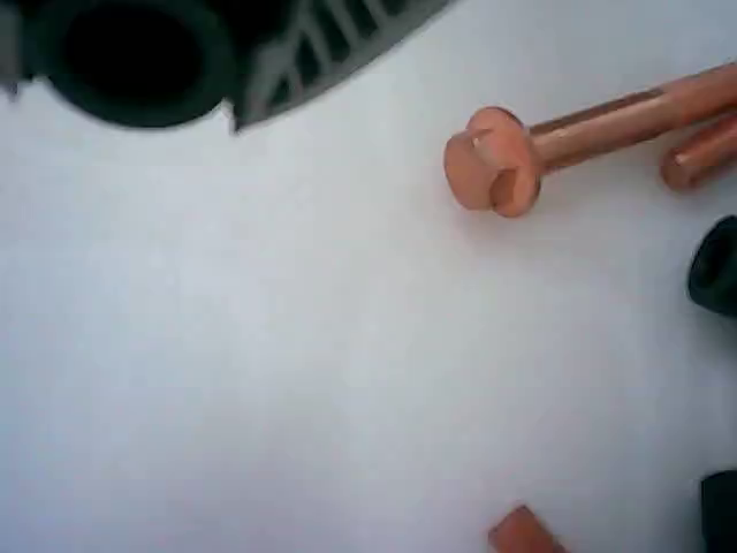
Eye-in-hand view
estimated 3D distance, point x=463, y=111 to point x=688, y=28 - 3.0 in
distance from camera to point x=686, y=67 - 6.9 in
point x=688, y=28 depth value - 6.8 in
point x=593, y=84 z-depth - 7.0 in
